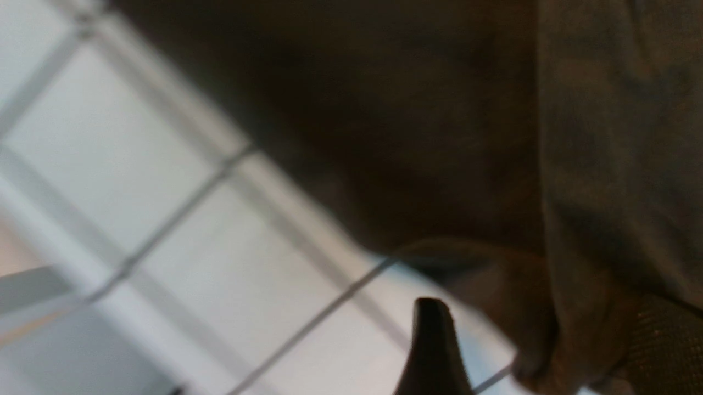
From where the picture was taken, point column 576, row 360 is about 130 millimetres away.
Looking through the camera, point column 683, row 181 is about 117 millimetres away.
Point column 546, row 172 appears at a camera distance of 120 millimetres.
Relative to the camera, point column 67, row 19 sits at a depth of 117 millimetres.
